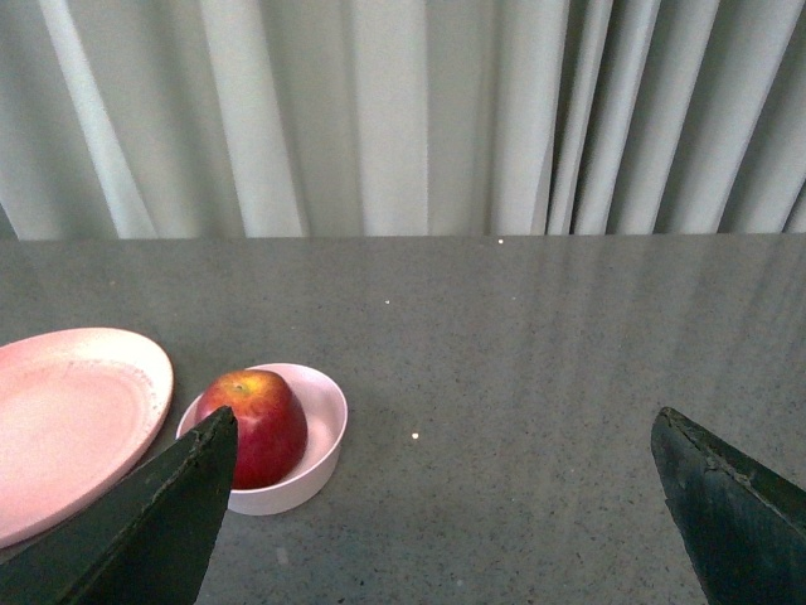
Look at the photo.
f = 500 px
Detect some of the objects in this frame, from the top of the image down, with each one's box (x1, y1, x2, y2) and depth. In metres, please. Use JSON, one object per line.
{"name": "white curtain", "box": [0, 0, 806, 239], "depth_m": 0.638}
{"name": "pink plate", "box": [0, 328, 173, 547], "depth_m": 0.440}
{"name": "pink bowl", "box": [176, 363, 348, 516], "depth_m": 0.412}
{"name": "red apple", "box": [195, 369, 307, 489], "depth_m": 0.335}

